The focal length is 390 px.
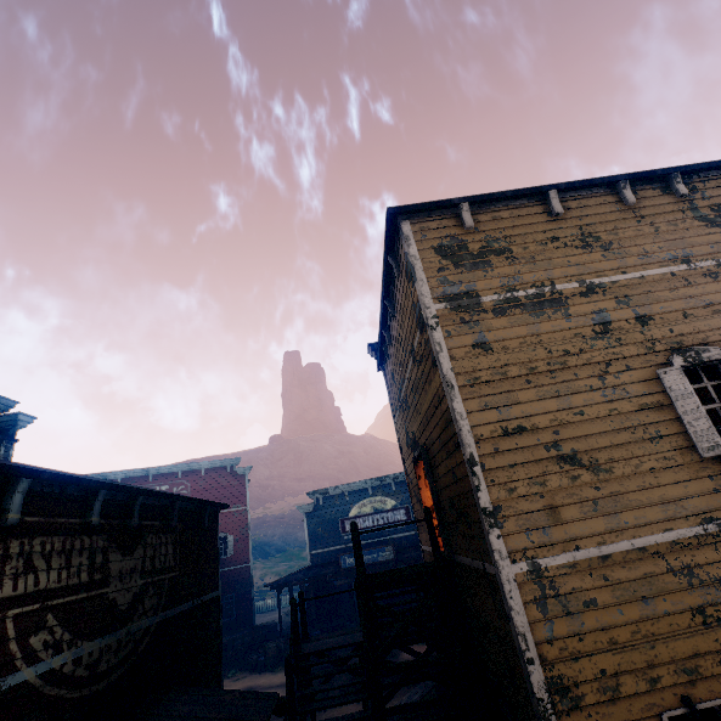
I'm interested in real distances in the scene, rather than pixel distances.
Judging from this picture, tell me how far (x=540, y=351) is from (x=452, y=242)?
255 centimetres

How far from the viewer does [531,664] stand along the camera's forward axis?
469 cm

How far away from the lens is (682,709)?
4.49m

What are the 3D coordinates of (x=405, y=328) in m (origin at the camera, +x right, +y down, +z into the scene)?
(1.03, -0.73, 8.79)

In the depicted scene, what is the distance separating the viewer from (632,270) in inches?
271

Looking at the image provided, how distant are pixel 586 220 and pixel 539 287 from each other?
1933mm

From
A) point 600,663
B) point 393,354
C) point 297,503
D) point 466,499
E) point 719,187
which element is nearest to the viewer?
point 600,663

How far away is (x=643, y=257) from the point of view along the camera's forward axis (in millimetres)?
7008

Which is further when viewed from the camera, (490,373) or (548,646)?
(490,373)

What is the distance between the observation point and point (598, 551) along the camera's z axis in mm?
5152

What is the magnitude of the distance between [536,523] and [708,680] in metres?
2.39

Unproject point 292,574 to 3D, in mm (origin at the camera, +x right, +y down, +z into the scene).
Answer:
(-4407, 13940, 25819)

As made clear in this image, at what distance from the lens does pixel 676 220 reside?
24.1 ft

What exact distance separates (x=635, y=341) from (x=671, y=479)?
217 centimetres

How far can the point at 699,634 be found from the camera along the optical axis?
4784 millimetres

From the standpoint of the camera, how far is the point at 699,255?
22.9 feet

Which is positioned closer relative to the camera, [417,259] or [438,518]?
[417,259]

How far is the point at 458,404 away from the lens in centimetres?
595

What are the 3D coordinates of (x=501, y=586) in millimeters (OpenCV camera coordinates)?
(1826, 2907, 5073)

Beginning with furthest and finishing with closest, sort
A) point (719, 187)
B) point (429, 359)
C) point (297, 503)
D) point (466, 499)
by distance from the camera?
1. point (297, 503)
2. point (719, 187)
3. point (429, 359)
4. point (466, 499)

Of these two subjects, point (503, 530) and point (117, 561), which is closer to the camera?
point (503, 530)

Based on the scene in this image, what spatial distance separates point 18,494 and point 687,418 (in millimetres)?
8960

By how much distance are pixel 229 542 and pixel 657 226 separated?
3163 cm
